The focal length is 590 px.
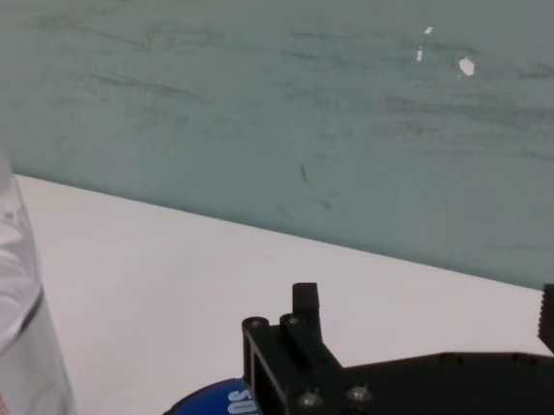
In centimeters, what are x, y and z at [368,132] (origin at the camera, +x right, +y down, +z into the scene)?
(5.6, -4.6, 36.0)

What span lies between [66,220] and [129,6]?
0.174m

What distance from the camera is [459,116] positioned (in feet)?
1.066

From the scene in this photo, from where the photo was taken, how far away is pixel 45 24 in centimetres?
48.7

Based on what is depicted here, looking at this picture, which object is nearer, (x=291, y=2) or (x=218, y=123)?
(x=291, y=2)

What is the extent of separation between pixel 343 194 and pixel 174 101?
0.150 m

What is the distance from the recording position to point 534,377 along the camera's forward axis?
116 mm

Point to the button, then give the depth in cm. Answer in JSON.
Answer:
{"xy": [211, 412], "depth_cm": 20.8}

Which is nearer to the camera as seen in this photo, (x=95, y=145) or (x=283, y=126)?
(x=283, y=126)

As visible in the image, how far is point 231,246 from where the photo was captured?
0.411 meters

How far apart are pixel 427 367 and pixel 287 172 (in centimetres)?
29.4

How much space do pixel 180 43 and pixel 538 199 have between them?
25.6 cm

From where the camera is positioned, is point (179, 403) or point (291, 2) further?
point (291, 2)

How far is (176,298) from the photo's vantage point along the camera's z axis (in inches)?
14.01

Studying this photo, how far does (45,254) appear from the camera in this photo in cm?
42.3

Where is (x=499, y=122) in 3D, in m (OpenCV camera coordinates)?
(0.119, -0.045, 0.314)

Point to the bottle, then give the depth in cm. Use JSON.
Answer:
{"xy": [1, 291], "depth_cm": 10.3}

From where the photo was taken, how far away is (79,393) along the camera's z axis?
284 millimetres

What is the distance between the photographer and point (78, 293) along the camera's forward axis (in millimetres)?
369
